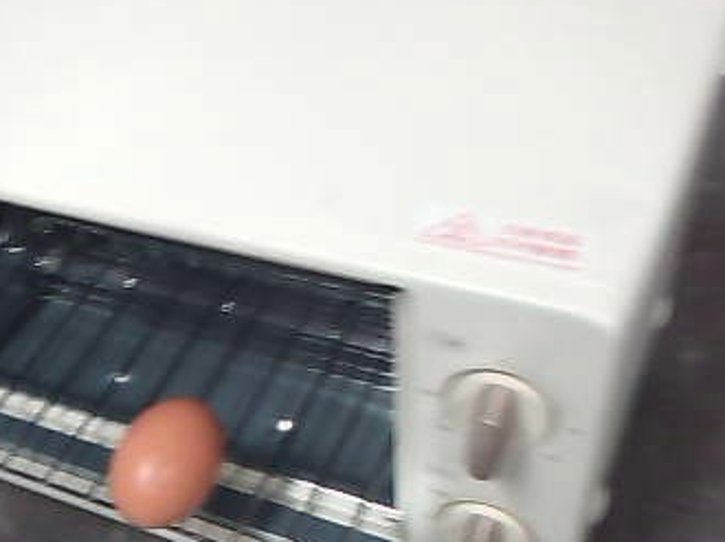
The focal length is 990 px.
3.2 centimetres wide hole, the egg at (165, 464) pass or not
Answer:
no
